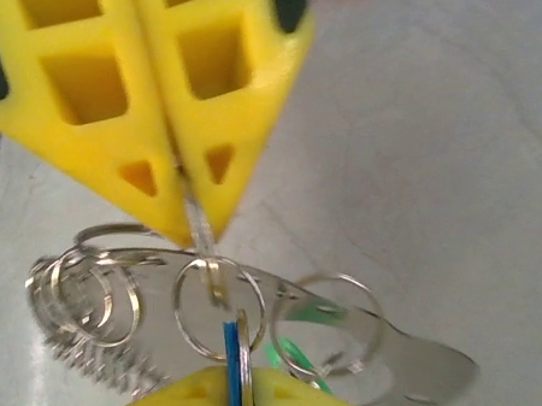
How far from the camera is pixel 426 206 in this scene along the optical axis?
29.6 cm

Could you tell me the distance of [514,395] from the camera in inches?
9.60

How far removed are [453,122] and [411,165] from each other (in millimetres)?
49

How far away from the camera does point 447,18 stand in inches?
15.01

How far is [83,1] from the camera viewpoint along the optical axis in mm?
67

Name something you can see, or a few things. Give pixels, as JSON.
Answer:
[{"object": "little blue key", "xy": [233, 365]}, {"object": "keyring", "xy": [219, 307]}, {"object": "flat metal tag", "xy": [418, 368]}]

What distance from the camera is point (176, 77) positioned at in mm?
69

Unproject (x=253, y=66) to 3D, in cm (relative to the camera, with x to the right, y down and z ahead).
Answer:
(-0.3, -2.1, 7.3)

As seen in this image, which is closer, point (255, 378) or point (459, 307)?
point (255, 378)

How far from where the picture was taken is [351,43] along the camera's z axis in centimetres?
36.2

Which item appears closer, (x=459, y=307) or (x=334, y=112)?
(x=459, y=307)

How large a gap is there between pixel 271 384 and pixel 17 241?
0.778 feet

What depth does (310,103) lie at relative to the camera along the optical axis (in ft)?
1.087

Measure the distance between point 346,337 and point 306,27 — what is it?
20.6 cm

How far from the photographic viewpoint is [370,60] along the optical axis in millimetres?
355

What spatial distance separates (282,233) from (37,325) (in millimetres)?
144

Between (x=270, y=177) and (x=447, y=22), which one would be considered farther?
(x=447, y=22)

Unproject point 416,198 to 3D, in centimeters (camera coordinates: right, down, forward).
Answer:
(8.8, -0.3, 29.9)
